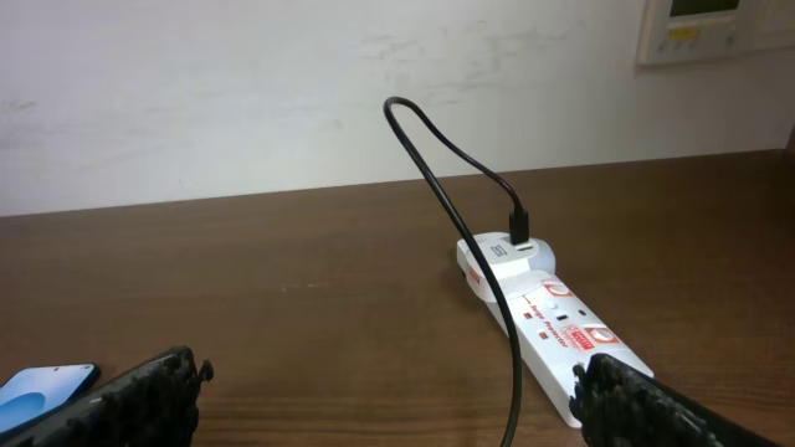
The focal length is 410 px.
Operator: Is it a move to the right to line the TCP up with the phone at (40, 389)?
Robot: No.
Operator: How far does the TCP still need to travel forward to reach the level of the phone at (40, 389) (inches)?
Robot: Still 6.3 inches.
Operator: For pointing straight at the phone at (40, 389), is the needed shift up or down in the camera frame?
Robot: Head down to aim at the phone at (40, 389).
